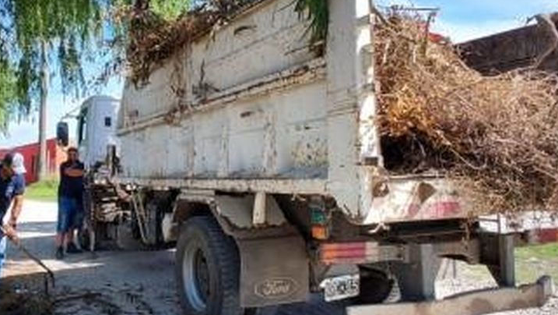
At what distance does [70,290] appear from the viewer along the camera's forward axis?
23.2ft

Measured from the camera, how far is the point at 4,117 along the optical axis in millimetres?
11439

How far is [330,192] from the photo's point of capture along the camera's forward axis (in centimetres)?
383

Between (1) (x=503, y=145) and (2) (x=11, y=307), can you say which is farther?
(2) (x=11, y=307)

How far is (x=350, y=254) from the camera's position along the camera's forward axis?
168 inches

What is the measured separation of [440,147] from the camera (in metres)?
3.97

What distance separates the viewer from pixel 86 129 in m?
11.0

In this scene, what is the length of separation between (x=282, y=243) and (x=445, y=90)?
162 centimetres

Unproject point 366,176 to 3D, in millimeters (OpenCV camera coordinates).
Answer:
(456, 97, 3605)

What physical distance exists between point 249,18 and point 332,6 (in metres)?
1.09

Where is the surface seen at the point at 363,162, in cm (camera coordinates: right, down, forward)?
(44, 2, 361)

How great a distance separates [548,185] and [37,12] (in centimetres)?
635

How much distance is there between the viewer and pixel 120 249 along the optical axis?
9207 millimetres

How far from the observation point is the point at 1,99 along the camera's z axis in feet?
33.0

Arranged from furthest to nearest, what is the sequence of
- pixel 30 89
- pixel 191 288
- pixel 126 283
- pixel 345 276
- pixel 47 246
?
pixel 47 246 > pixel 30 89 > pixel 126 283 > pixel 191 288 > pixel 345 276

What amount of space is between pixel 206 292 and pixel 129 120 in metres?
2.51

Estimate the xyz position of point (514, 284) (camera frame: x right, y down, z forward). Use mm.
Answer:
(1560, 849, 4738)

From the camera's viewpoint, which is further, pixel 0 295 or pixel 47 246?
pixel 47 246

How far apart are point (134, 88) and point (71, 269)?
2947 millimetres

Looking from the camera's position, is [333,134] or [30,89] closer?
[333,134]

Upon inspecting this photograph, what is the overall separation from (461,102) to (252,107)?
1.47 m

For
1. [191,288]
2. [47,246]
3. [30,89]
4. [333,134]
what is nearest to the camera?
[333,134]

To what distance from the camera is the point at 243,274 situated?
15.6 ft
